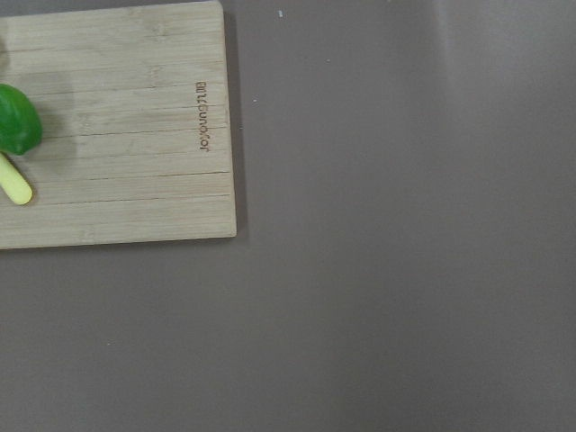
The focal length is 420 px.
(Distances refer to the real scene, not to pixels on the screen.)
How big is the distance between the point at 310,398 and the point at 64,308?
265mm

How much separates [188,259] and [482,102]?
33.8 centimetres

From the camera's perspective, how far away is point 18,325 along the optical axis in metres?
0.425

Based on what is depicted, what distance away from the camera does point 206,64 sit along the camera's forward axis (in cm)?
41.7

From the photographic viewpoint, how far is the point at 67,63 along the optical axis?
420mm

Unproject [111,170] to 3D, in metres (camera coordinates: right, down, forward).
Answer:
(-0.176, -0.048, 0.415)

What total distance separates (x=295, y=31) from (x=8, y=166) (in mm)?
317

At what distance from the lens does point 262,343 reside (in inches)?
16.46

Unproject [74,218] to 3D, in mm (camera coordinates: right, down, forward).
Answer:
(-212, 0, 414)

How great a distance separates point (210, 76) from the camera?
41.6cm

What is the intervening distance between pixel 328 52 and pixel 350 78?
1.41 inches

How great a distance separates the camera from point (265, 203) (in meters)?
0.425

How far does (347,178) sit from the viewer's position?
1.390ft

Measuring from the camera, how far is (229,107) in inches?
16.94

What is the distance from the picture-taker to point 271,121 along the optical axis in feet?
1.405

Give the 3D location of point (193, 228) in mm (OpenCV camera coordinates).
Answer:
(-92, 9, 410)

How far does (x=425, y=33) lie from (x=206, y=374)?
0.411 metres

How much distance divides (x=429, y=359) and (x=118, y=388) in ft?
1.022
